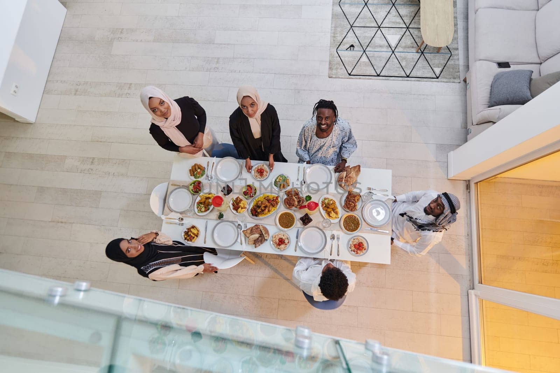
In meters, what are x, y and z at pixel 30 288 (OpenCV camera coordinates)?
(-1.48, 0.61, 1.69)

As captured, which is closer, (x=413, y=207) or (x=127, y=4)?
(x=413, y=207)

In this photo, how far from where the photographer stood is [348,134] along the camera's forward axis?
2.94m

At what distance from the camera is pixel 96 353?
159 centimetres

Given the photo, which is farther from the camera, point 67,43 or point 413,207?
point 67,43

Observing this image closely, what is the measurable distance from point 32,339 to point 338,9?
5.03m

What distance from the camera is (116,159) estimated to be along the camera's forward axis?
4.02m

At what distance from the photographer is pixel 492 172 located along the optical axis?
10.3 ft

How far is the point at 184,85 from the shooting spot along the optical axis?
422 cm

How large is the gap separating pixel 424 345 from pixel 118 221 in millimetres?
4079

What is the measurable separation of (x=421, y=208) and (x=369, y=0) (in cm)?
345

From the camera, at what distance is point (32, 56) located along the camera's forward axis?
161 inches

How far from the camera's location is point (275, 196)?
288cm

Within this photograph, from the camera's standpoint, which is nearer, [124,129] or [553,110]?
[553,110]

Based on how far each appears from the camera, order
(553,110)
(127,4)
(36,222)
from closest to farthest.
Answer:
1. (553,110)
2. (36,222)
3. (127,4)

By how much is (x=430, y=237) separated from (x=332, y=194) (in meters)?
0.98

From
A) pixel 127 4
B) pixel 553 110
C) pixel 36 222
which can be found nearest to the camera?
pixel 553 110

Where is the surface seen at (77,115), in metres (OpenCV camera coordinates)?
(-3.02, -1.05, 4.23)

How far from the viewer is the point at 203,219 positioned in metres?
2.88

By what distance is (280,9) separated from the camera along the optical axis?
172 inches

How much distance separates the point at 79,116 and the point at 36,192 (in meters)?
1.23

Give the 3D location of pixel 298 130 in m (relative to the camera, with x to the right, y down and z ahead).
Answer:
(0.26, -0.77, 3.95)

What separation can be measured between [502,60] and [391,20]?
5.24 ft
